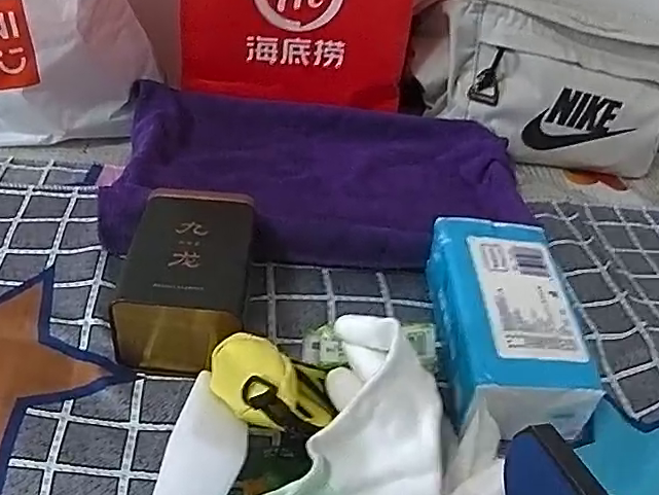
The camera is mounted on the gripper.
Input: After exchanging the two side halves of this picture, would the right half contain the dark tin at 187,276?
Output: yes
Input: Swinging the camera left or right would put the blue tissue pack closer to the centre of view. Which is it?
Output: right
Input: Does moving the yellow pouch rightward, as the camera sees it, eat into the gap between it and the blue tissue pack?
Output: yes
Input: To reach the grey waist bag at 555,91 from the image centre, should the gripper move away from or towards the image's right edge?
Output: towards
